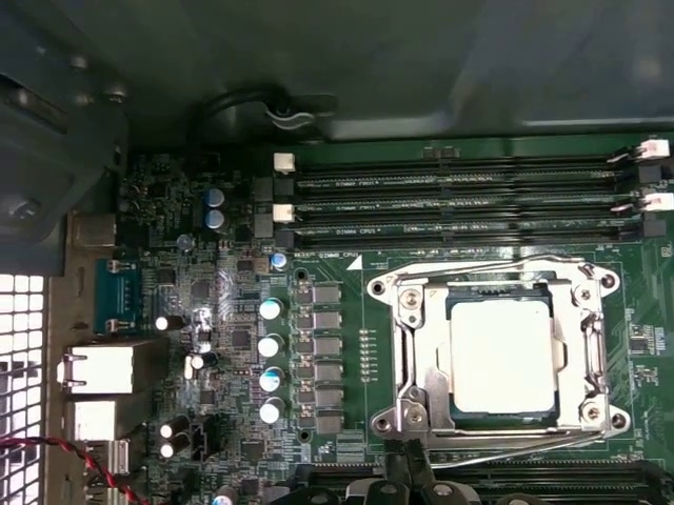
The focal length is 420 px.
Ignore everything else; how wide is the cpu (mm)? 39 millimetres
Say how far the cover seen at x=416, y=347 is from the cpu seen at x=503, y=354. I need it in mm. 34 millimetres
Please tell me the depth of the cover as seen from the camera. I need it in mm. 166 millimetres
